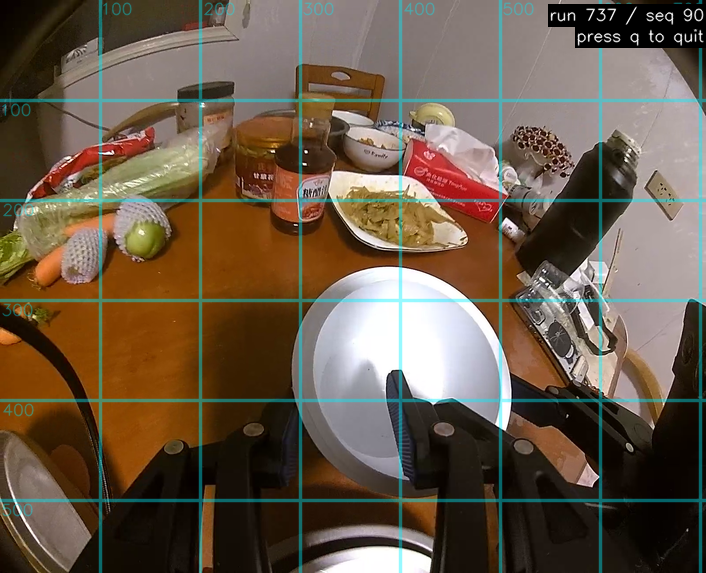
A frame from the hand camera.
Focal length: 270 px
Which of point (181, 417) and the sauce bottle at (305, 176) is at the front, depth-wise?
point (181, 417)
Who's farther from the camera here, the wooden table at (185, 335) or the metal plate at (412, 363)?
wooden table
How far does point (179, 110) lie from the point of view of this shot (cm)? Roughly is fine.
26
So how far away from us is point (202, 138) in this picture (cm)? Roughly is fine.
24
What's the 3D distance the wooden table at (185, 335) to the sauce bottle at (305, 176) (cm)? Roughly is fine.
18
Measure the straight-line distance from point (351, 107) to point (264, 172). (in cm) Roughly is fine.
99
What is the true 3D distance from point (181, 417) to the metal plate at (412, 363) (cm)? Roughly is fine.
16
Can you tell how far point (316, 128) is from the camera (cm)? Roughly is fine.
21
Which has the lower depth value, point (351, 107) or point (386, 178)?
point (386, 178)
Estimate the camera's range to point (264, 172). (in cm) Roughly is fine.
27
